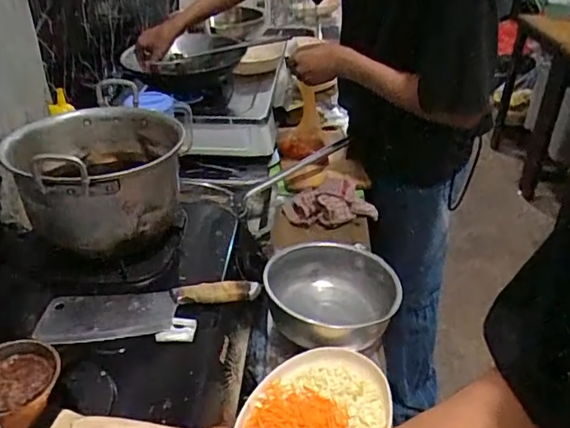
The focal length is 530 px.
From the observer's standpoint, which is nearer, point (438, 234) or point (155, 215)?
point (155, 215)

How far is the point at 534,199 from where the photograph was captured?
82.65 inches

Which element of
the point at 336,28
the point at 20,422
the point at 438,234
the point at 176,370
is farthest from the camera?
the point at 336,28

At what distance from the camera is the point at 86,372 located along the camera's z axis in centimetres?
56.8

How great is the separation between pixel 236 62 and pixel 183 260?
619 mm

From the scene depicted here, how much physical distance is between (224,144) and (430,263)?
54.5 cm

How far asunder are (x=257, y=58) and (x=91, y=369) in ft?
2.91

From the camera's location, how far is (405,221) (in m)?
1.22

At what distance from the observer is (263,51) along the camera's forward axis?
126.2 centimetres

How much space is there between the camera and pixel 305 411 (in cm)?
61.6

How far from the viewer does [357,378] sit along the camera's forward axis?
26.34 inches

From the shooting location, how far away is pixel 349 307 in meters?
0.79

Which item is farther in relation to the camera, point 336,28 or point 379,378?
point 336,28

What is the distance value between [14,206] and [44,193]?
0.652ft

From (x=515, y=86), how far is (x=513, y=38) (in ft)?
0.70

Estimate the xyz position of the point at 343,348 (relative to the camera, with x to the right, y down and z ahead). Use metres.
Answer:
(0.078, 0.179, 0.712)

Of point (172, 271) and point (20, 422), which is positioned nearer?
point (20, 422)

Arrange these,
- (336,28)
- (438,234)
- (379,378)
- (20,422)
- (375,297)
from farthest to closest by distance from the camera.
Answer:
1. (336,28)
2. (438,234)
3. (375,297)
4. (379,378)
5. (20,422)

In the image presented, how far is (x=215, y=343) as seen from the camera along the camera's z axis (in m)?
0.64

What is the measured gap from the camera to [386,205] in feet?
3.94

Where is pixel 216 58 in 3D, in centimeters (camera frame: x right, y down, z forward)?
(-14.9, -33.5, 113.9)

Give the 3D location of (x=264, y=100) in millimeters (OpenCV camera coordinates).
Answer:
(-51, -272, 1273)

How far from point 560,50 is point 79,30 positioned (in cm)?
179.4
